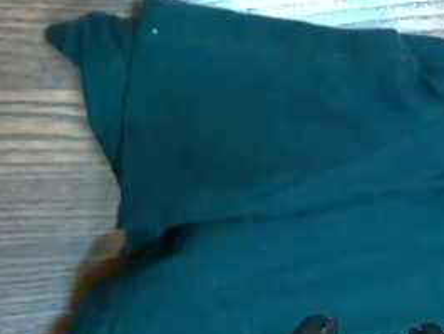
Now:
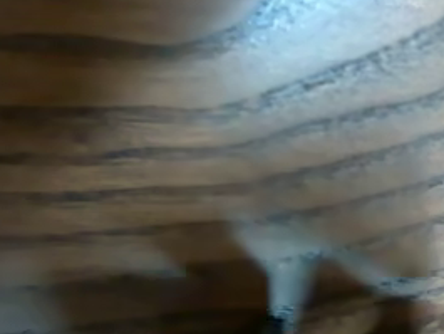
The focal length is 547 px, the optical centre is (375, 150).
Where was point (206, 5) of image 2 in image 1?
out of view
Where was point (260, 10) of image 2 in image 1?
out of view
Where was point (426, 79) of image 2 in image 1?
out of view
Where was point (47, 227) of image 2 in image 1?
out of view
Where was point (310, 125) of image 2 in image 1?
out of view
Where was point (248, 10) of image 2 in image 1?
out of view
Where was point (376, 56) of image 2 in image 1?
out of view
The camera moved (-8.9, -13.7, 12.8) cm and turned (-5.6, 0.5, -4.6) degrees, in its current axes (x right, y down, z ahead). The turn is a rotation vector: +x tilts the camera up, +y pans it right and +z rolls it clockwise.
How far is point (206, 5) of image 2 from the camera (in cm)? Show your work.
In image 1: out of view, so can't triangulate
Depth ≈ 7.8 cm
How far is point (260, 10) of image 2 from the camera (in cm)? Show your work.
In image 1: out of view, so can't triangulate
Depth ≈ 8.1 cm
